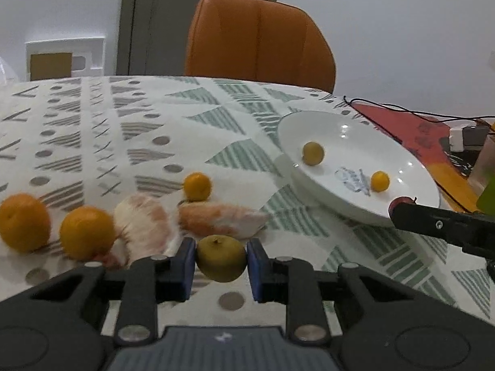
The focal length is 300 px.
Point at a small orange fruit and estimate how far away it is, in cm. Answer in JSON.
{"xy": [197, 186], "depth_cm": 24.8}
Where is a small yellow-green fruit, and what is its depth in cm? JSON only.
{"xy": [221, 257], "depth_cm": 12.7}
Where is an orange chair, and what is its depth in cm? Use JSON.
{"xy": [259, 42], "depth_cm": 78.0}
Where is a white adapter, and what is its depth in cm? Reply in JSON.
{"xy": [456, 138], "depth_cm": 50.9}
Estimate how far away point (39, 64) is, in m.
1.298
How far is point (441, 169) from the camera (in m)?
0.435
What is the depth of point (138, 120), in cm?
32.7
